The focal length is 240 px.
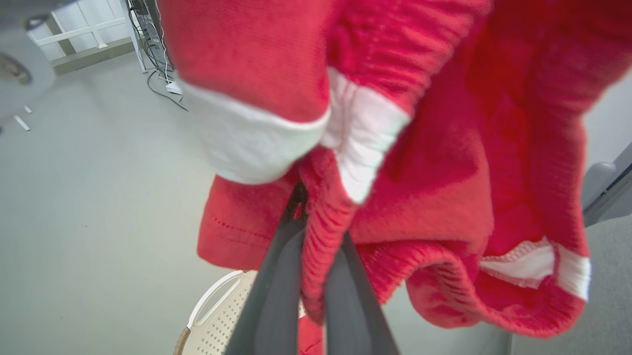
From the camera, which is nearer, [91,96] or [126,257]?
[126,257]

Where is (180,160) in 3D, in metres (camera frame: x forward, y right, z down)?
(0.940, -0.520, -0.062)

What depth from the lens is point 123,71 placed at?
176.6cm

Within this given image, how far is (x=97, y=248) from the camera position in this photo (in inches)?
26.36

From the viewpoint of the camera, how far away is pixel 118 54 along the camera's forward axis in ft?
6.876

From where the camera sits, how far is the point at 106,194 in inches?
32.61

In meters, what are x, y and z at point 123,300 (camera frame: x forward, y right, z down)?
(0.560, -0.456, 0.298)

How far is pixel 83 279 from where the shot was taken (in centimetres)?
59.9

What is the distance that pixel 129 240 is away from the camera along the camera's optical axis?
68.3 cm

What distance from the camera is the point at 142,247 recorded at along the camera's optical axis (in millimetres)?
665

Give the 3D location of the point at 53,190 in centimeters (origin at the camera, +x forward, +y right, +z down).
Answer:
(85.3, -96.9, 5.3)

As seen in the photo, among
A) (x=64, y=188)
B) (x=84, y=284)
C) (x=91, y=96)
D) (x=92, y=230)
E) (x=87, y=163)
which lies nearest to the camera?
(x=84, y=284)

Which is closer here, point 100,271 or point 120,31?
point 100,271

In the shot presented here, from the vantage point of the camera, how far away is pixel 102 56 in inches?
79.35

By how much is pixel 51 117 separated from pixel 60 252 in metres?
1.150

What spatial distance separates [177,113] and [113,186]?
0.516 m

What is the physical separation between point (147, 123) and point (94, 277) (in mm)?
809

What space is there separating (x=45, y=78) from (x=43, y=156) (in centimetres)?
131.2

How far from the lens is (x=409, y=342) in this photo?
0.478m

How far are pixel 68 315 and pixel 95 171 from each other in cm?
58.8

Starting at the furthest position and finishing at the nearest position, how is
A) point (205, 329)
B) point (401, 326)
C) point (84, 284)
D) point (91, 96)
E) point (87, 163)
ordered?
point (91, 96), point (87, 163), point (84, 284), point (401, 326), point (205, 329)

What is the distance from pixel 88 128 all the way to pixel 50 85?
3.475 feet

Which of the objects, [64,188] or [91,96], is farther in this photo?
[91,96]
